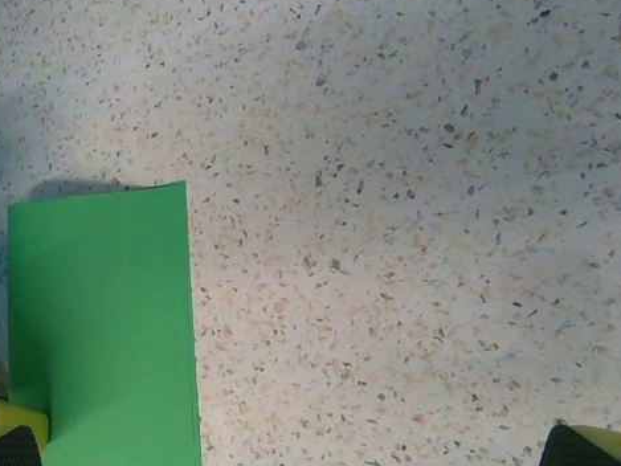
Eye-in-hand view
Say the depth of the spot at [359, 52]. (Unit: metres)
Around 0.190 metres.
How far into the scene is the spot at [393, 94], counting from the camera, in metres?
Around 0.183 metres.
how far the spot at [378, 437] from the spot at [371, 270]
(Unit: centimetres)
Around 5.6 centimetres.
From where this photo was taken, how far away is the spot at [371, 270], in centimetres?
Around 17.9 centimetres.
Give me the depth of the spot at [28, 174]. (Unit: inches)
Around 10.0 inches.
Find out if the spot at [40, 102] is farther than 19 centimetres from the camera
Yes.
